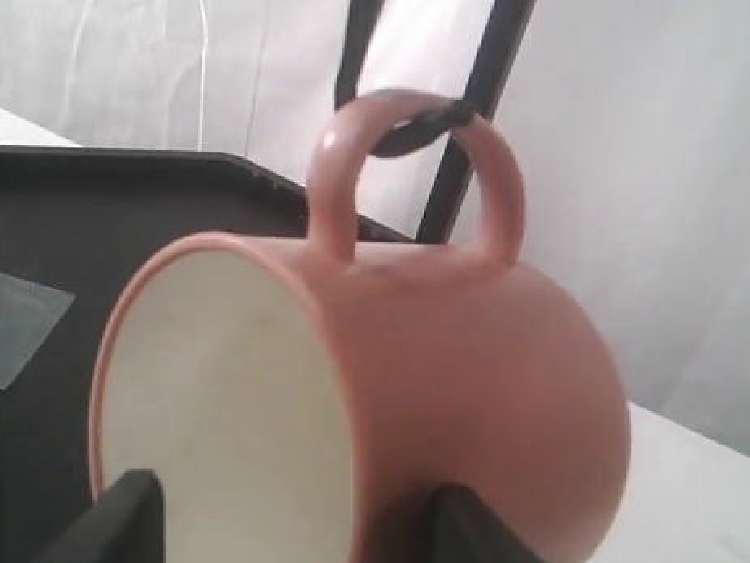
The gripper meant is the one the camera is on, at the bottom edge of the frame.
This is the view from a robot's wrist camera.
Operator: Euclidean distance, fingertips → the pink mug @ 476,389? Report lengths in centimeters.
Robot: 4.0
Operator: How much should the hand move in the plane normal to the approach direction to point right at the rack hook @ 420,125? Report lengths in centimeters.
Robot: right by 2.2 / up by 5.6
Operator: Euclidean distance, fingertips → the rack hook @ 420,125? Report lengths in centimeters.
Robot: 7.2
